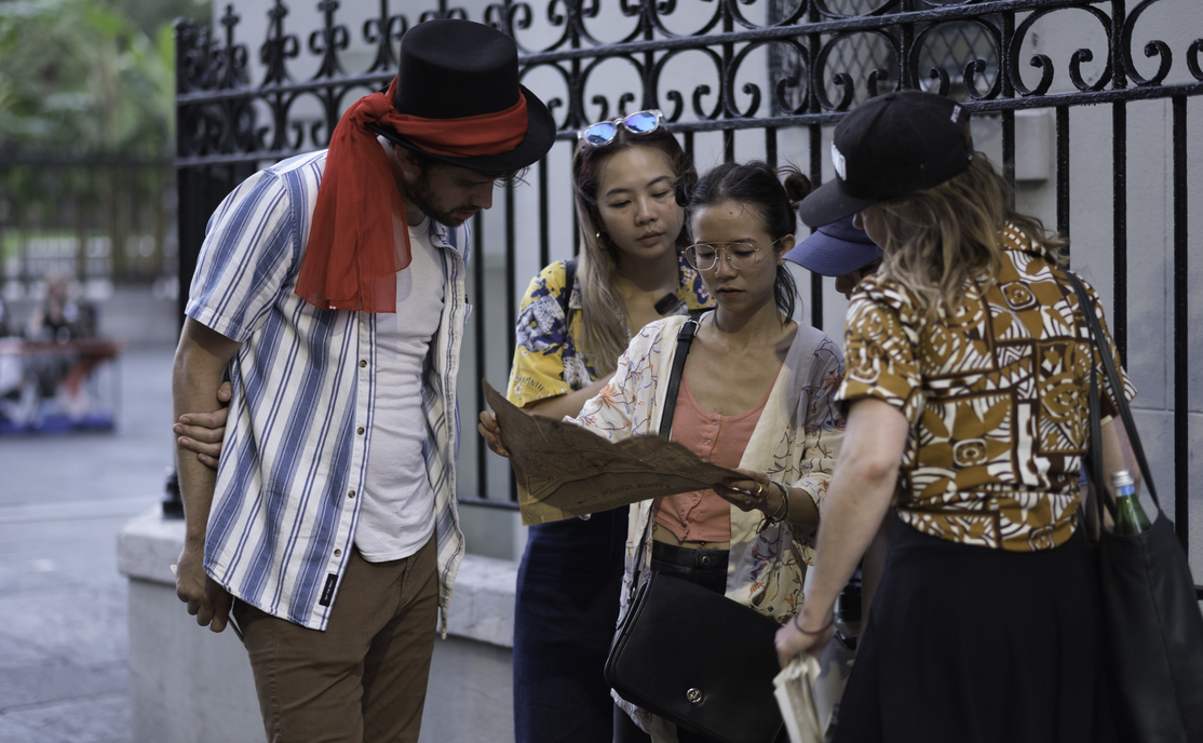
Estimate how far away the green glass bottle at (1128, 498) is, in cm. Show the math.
Opposite edges: (1128, 470), (1132, 535)
Physical size: about 11.8 cm
Apparent size = sqrt((1132 - 1128)^2 + (535 - 470)^2) = 65 px
Focal length: about 1150 px
Depth = focal length * physical size / apparent size = 1150 * 11.8 / 65 = 208.8 cm
